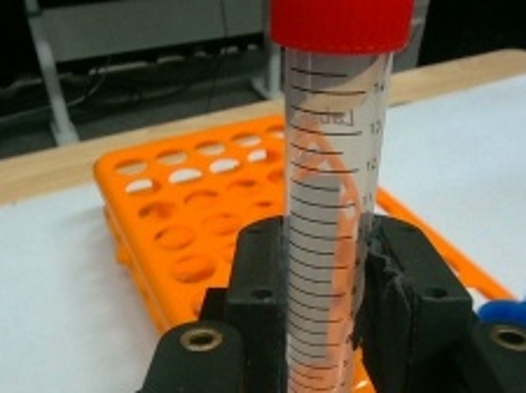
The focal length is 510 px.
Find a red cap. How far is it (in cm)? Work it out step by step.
Position in the image: (342, 3)
Edge pixels: (272, 8), (412, 8)
Span in the image = 412 - 272 = 140 px
Real span: about 1.7 cm
Distance from the camera = focal length * real span / span in the image = 510 * 1.7 / 140 = 6.2 cm
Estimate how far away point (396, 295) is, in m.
0.08
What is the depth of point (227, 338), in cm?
7.2
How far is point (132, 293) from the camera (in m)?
0.26
